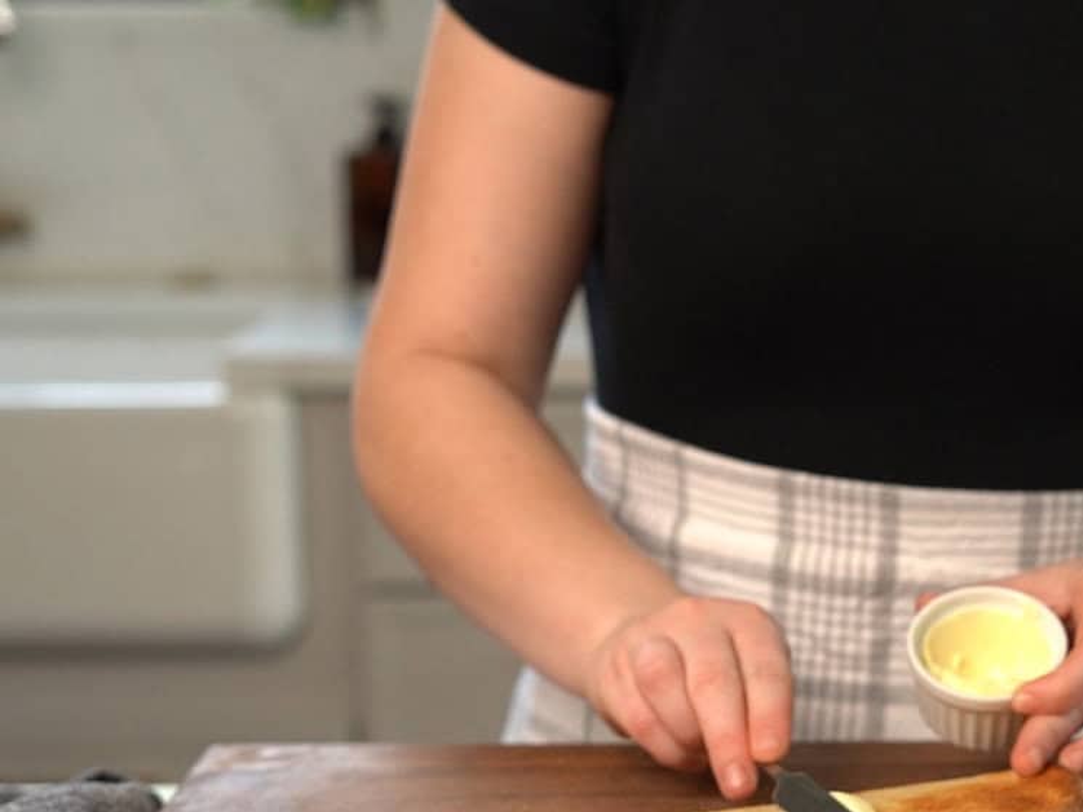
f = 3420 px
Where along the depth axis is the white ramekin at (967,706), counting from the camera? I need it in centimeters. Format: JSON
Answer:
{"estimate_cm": 127.2}
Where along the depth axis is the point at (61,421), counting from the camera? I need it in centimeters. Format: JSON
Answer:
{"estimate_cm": 223.2}
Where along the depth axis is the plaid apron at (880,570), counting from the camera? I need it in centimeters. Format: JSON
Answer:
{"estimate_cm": 145.5}
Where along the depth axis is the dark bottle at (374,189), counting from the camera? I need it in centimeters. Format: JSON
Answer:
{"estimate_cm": 256.2}
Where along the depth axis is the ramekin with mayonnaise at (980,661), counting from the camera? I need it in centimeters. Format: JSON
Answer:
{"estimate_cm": 128.2}
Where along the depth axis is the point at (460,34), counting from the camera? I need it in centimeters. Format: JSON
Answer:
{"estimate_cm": 138.6}
